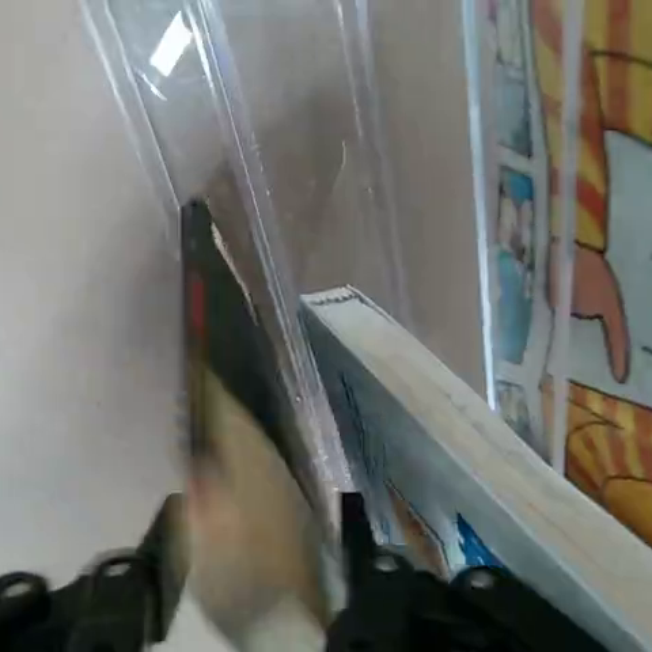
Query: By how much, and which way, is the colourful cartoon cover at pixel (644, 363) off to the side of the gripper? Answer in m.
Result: Right 0.067 m.
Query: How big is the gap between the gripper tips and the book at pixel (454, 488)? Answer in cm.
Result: 5.6 cm.
